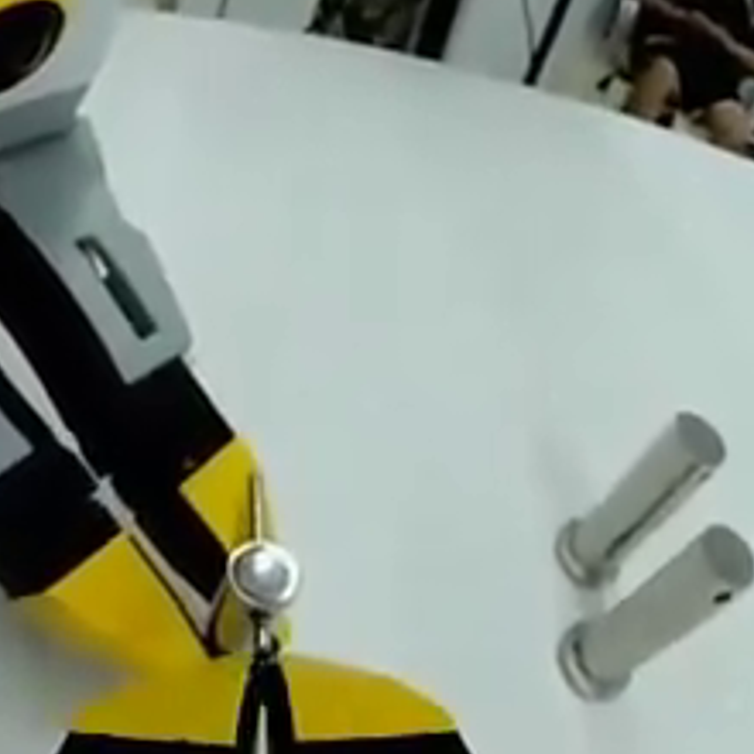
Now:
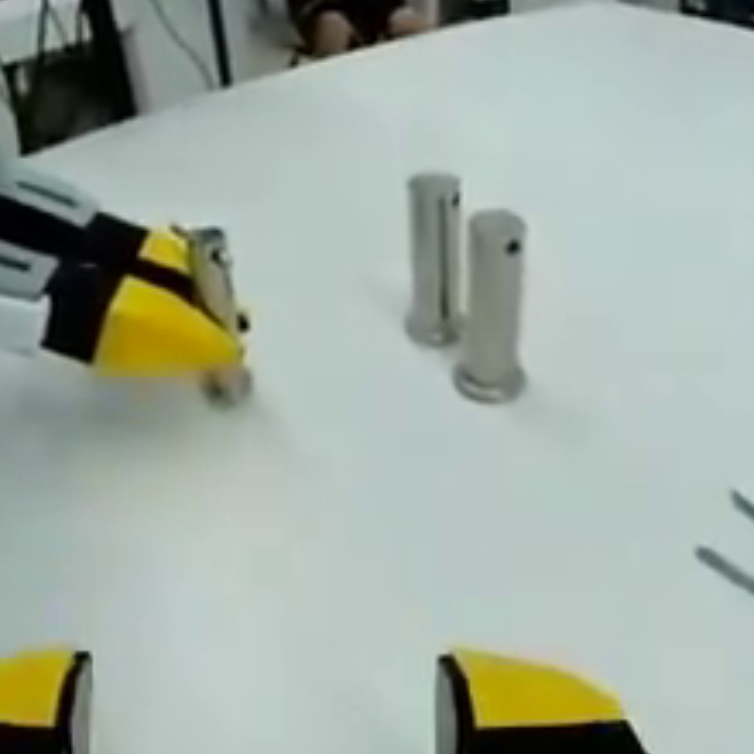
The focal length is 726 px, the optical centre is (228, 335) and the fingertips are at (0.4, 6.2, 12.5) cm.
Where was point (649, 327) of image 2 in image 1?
out of view
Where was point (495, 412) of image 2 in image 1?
[576, 708]
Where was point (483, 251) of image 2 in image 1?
[694, 564]
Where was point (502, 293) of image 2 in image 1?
[675, 616]
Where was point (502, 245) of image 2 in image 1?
[717, 587]
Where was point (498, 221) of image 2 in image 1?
[732, 551]
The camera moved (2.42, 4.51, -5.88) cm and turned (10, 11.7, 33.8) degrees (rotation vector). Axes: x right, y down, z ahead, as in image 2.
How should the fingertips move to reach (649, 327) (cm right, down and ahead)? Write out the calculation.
Same point in image 1: out of view, so can't triangulate
Depth ≈ 25.9 cm
Right of the camera ≈ 17.1 cm
Down from the camera ≈ -0.3 cm
From the fingertips = (right, down, depth) - fingertips = (17.1, -0.3, 25.9) - (0.4, 6.2, 12.5) = (16.7, -6.5, 13.4) cm
Would closing now pinch that exact spot? no
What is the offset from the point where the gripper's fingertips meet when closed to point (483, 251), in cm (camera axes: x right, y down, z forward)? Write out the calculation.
Same point in image 1: (694, 564)
Lens distortion: large, but it has little effect on this depth
Without the rotation = (694, 564) rotated by (-10, -11.7, -33.8) degrees = (602, 426)
Disparity in y = 426 - 251 = 175 px
Pixels from centre = 426 - 335 = 91 px
Depth = (focal length · move down - pixels from centre · move ahead) / disparity = (726 · 4.51 - 91 · (-5.88)) / 175 = (3274.26 - (-535.08)) / 175 = 3809.34 / 175 = 21.8 cm
Right of the camera ≈ 8.0 cm
Down from the camera ≈ -2.6 cm
From the fingertips = (right, down, depth) - fingertips = (8.0, -2.6, 21.8) - (0.4, 6.2, 12.5) = (7.6, -8.8, 9.3) cm
Would closing now pinch that exact spot? no
